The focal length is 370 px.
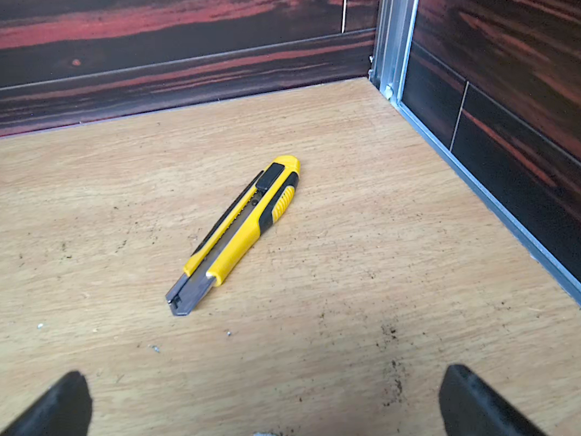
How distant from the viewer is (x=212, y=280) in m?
0.235

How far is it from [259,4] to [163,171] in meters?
0.214

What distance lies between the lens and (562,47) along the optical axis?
0.871 feet

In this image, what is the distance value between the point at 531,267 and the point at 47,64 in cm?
48.1

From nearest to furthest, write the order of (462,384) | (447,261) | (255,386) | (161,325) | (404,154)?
(462,384) < (255,386) < (161,325) < (447,261) < (404,154)

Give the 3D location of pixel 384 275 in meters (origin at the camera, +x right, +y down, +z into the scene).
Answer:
(0.061, 0.034, 0.254)

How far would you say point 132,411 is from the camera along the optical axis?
0.196 metres

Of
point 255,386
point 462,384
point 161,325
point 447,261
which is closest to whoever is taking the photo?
point 462,384

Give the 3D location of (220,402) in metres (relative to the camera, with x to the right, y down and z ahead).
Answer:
(-0.038, 0.090, 0.200)

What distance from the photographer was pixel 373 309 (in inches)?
9.32

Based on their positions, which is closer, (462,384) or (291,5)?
(462,384)

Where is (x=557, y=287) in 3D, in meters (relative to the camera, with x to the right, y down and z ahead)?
(0.165, 0.039, 0.248)

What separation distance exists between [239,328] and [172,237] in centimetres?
9.2

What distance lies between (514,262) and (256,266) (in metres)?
0.172

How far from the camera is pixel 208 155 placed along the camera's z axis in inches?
13.73

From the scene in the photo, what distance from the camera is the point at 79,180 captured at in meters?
0.326

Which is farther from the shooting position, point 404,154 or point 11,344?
point 404,154

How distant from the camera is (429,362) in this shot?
0.216 meters

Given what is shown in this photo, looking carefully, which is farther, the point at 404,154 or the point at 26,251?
the point at 404,154

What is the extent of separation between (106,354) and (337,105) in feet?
1.034

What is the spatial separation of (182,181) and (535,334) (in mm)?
271

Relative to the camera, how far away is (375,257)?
264 mm

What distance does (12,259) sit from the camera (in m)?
0.264
